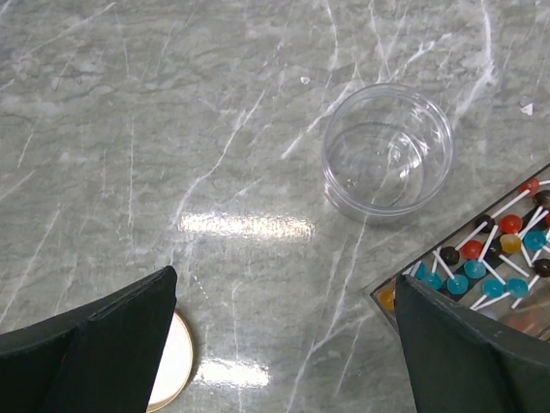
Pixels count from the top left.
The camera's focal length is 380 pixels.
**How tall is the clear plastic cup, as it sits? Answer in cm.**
2.8 cm

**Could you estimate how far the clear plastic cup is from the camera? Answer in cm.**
29.6 cm

